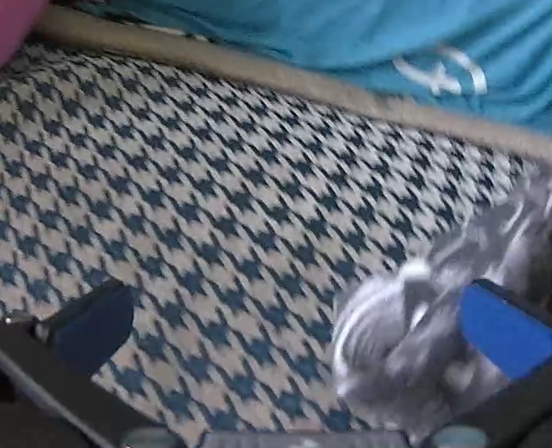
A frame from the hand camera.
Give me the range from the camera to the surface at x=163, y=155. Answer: 0.340 m
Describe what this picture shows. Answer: A gripper is held over a dark and beige houndstooth fabric, with a crumpled grey patterned cloth on the right and a teal cloth along the top.
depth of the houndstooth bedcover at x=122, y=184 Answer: 0.322 m
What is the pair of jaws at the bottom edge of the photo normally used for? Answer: They are used for gripping and holding objects.
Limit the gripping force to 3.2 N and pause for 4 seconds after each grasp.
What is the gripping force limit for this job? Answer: The gripping force limit is 3.2 N.
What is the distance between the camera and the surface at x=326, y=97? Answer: 0.398 m
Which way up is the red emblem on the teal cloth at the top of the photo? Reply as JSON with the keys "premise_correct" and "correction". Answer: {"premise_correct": false, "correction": "The emblem on the teal cloth is white, not red."}
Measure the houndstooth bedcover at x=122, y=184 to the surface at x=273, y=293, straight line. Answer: 0.119 m
